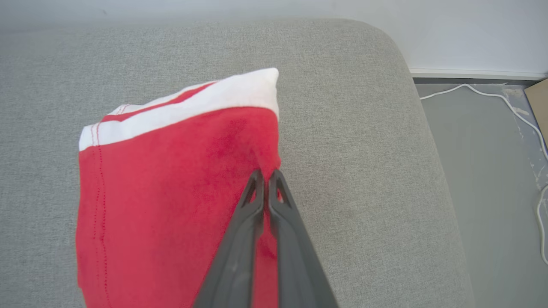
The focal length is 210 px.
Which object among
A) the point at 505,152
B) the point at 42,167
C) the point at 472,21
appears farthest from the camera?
the point at 505,152

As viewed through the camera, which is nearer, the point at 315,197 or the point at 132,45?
the point at 315,197

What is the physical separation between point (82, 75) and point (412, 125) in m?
0.386

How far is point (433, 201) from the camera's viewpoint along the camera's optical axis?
23.1 centimetres

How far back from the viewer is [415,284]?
0.665 ft

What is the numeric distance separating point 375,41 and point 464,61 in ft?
1.411

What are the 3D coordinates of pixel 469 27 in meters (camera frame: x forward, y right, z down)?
(0.418, 0.415, -0.265)

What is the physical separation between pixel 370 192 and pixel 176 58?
0.261 m

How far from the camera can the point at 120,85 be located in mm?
220

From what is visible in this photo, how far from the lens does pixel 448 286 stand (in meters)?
0.207

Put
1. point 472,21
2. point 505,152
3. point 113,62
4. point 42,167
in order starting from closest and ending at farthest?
point 42,167 < point 113,62 < point 472,21 < point 505,152

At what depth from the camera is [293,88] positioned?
24.0 centimetres

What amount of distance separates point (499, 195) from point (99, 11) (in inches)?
40.22

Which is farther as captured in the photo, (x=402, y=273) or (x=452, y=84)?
(x=452, y=84)

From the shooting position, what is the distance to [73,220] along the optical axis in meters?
0.174

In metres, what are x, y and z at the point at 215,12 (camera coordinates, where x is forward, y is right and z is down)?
(0.360, -0.100, -0.245)

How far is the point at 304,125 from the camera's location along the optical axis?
228mm

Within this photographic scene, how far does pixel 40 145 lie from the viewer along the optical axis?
190 millimetres

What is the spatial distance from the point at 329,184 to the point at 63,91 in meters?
0.293

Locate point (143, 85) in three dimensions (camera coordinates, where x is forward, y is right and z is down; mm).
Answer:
(222, -138, -72)

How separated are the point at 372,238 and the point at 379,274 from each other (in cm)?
3.4

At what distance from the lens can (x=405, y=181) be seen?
9.09 inches
